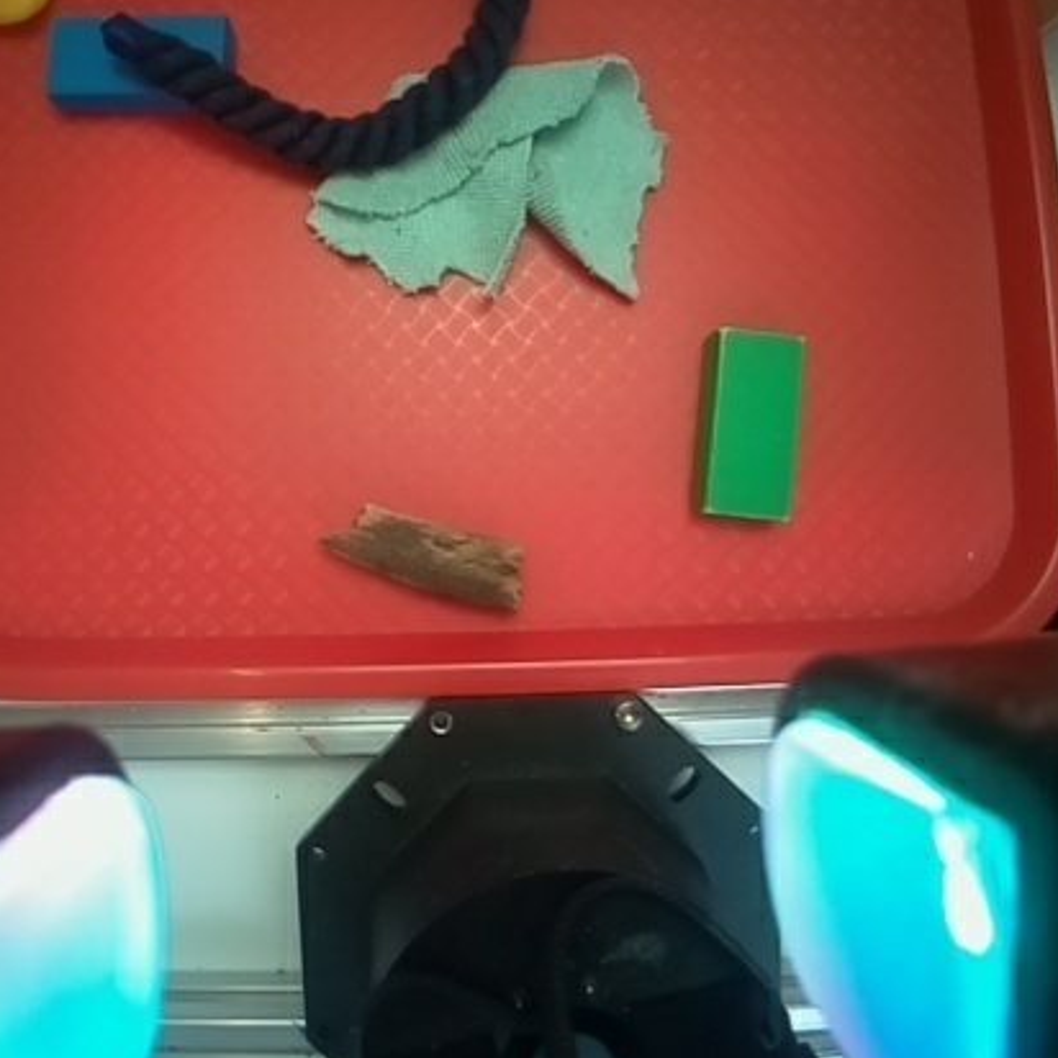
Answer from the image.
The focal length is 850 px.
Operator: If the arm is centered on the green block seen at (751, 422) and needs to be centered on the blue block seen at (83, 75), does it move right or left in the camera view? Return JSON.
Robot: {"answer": "left"}
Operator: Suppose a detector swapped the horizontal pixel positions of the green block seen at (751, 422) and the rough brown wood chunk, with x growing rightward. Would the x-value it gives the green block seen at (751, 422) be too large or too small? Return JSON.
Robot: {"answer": "too small"}
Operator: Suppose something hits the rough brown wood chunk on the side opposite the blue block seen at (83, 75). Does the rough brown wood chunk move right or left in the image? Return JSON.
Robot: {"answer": "left"}
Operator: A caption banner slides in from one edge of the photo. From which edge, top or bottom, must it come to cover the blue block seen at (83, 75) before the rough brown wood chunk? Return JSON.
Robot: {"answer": "top"}
